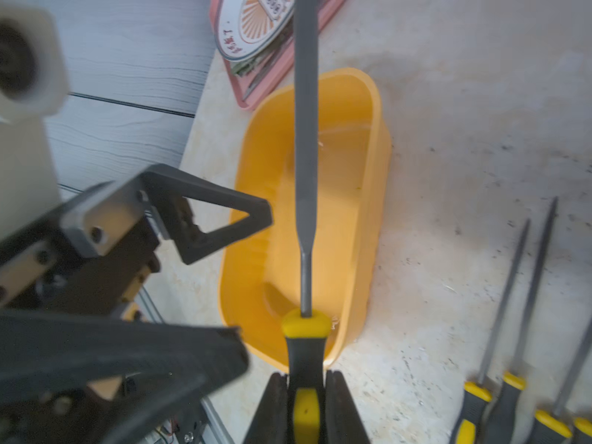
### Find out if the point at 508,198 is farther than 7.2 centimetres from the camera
Yes.

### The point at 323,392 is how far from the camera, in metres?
0.079

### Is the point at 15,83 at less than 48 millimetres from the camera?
No.

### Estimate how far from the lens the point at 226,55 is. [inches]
15.5

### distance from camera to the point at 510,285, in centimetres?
16.9

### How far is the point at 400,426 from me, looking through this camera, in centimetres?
20.0

